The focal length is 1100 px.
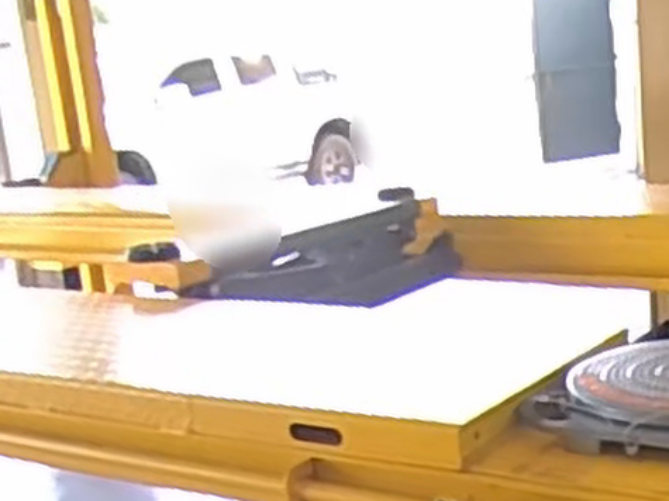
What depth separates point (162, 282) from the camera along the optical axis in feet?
7.75

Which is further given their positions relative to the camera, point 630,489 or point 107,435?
point 107,435

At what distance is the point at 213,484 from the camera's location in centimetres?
159.6

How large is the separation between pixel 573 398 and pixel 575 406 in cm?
1.3

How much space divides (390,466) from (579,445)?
0.26 m

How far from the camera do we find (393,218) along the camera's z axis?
280.5 centimetres

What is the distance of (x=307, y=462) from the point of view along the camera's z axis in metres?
1.47

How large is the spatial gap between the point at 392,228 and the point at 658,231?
669 millimetres

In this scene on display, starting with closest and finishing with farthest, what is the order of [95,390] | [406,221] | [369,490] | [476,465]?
[476,465] < [369,490] < [95,390] < [406,221]

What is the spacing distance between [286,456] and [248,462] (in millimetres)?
69

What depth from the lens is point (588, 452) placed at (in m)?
1.27

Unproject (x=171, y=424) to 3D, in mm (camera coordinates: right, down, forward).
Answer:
(-224, 242, 1568)

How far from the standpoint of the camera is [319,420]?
56.56 inches

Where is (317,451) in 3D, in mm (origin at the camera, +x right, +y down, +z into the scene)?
(-22, 262, 1447)

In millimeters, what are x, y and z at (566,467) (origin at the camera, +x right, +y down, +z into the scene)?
(269, 253, 1251)

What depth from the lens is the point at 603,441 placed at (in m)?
1.27

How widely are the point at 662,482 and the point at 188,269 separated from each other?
133.8 centimetres

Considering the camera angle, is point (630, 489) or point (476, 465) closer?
point (630, 489)

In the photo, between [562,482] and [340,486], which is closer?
[562,482]

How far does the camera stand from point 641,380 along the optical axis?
1.36 meters

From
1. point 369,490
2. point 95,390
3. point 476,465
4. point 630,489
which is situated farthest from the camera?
point 95,390

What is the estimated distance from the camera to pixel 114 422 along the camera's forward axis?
164.2cm

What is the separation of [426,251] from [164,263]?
33.06 inches
